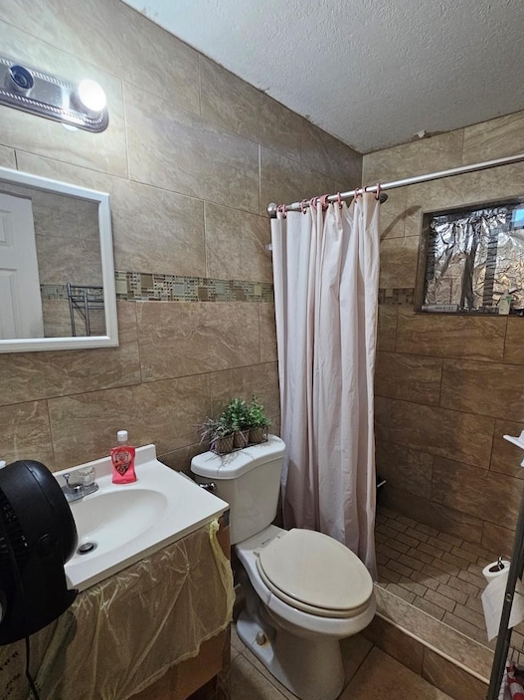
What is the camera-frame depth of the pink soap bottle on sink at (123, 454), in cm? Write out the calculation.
Edge pixels: (121, 430), (124, 484)
Actual span across the line of sight ≈ 18.9 cm
Span in the image = √((124 - 121)² + (484 - 430)²) = 54 px
Focal length ≈ 350 px
Distance = focal length · actual span / span in the image = 350 · 18.9 / 54 = 122.5 cm
